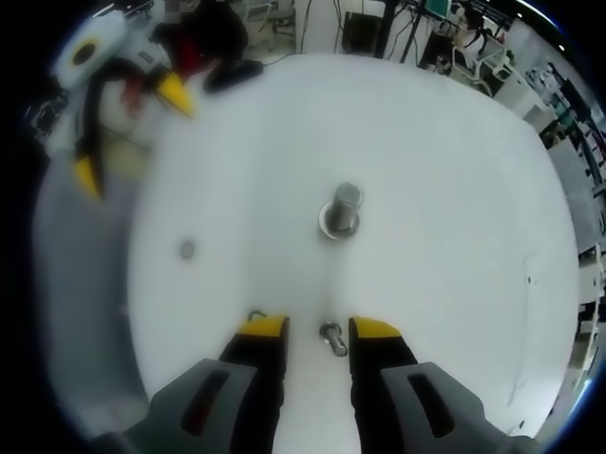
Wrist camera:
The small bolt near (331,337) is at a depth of 0.134 m.
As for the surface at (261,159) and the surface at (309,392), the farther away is the surface at (261,159).
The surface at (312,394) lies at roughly 0.145 m from the camera.
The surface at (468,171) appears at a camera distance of 0.217 m.
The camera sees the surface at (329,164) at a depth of 0.211 m.
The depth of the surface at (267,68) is 0.272 m.
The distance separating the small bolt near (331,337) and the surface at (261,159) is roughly 0.192 m.
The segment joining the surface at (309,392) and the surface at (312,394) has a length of 0.004 m.
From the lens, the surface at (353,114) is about 0.235 m away.
